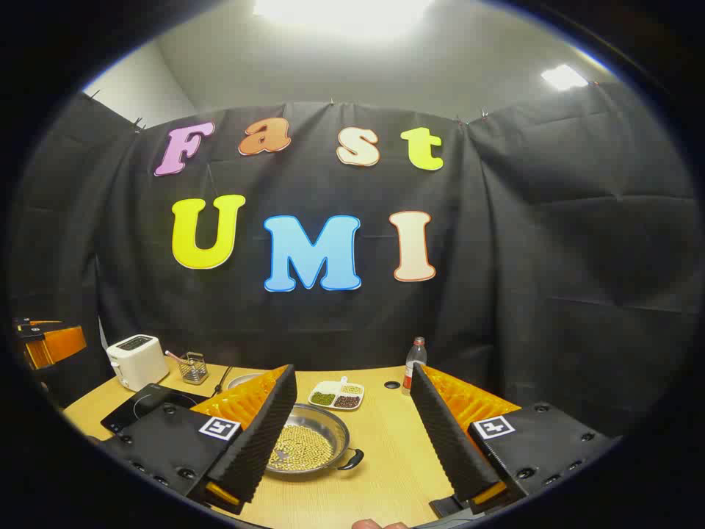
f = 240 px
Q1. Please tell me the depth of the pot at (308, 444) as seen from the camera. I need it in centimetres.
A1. 37.2 cm.

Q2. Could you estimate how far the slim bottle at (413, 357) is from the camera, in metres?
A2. 0.620 m.

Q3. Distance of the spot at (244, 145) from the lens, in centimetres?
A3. 77.4 cm.

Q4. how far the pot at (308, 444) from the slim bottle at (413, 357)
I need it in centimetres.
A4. 40.1 cm.

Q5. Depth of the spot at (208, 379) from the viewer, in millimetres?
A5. 613 mm.

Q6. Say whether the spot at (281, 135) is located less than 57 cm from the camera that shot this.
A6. Nope.

